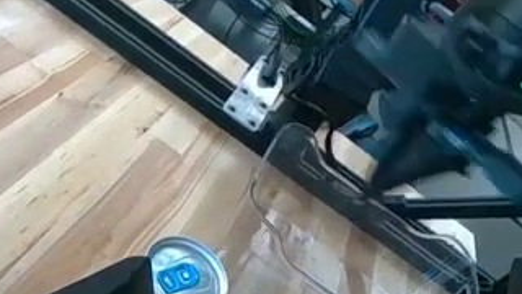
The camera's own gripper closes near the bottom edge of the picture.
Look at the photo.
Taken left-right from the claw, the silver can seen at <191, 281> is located 6.6 cm left.
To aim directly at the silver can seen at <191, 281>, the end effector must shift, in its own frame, down.
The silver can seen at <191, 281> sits 29.8 cm from the camera.
